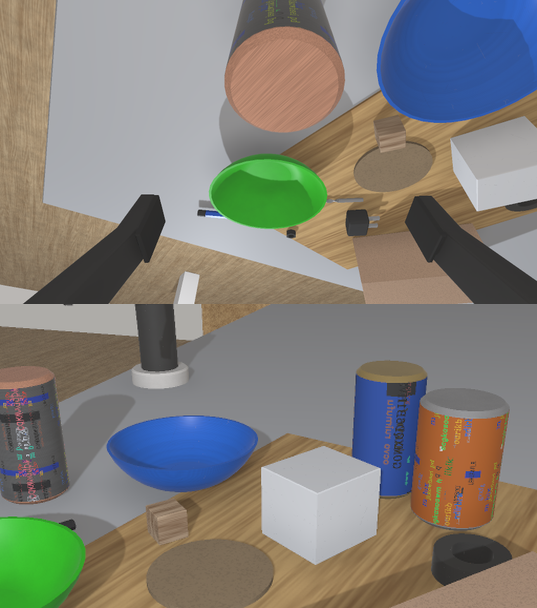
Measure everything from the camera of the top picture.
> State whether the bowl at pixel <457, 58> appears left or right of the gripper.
To center on the bowl at pixel <457, 58>, the arm must translate right.
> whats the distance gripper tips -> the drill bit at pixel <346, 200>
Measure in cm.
From the end effector fingertips to the drill bit at pixel <346, 200> it is 32.6 centimeters.
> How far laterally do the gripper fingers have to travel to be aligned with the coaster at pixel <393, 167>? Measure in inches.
The sideways correction needed to align the end effector with the coaster at pixel <393, 167> is 6.2 inches right.
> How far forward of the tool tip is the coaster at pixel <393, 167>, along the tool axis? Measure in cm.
Along where the gripper points, the separation between its tips and the coaster at pixel <393, 167> is 21.1 centimeters.
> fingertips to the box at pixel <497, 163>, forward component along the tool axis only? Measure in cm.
The axial distance from the jaws to the box at pixel <497, 163> is 14.8 centimeters.
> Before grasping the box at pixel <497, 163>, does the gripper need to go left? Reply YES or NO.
NO
